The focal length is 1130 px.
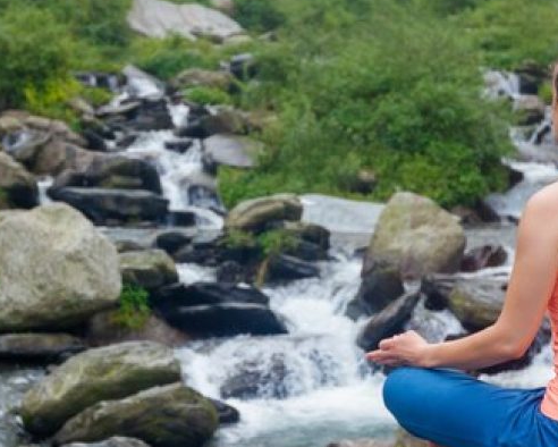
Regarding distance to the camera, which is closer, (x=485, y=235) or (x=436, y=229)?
(x=436, y=229)

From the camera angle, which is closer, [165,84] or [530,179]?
[530,179]

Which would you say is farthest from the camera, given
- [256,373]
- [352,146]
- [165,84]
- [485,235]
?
[165,84]

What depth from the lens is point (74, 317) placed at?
14546 mm

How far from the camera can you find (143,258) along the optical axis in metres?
15.9

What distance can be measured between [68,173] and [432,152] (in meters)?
7.41

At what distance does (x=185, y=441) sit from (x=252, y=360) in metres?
2.91

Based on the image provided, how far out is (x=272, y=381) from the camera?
46.4 ft

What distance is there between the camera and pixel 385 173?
77.0 feet

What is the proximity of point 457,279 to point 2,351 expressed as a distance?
607 cm

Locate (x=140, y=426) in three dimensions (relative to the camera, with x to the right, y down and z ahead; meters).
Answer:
(-1.42, 2.07, 11.56)

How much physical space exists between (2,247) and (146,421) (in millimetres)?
4041

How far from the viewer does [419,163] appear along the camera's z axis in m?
23.2

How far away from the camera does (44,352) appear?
1413 centimetres

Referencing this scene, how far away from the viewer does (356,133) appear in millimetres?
24404

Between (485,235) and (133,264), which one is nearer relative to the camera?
(133,264)

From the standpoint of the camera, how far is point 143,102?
98.5 ft

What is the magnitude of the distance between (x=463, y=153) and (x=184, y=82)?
12.7 meters

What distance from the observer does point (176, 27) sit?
45419mm

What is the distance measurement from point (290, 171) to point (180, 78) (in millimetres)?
11015

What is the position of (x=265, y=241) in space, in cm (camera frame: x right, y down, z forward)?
(-21, 28, 1824)

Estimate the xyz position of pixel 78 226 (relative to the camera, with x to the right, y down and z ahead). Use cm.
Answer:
(-259, 4, 1455)

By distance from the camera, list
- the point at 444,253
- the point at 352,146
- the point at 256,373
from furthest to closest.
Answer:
the point at 352,146, the point at 444,253, the point at 256,373
